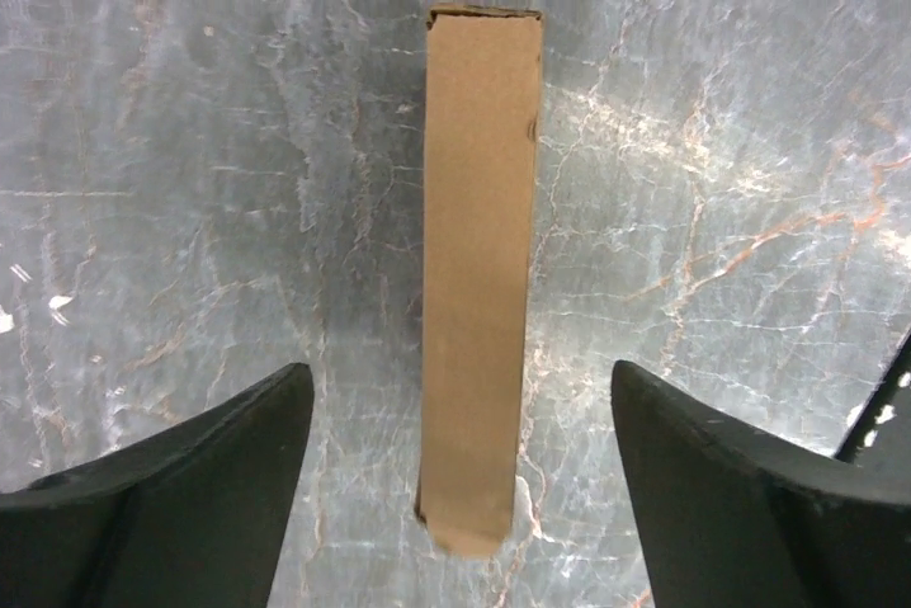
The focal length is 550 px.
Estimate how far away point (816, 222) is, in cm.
21.4
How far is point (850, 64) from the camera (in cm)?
20.0
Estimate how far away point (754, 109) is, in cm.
20.3
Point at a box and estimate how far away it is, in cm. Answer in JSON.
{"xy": [486, 41], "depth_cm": 12.0}
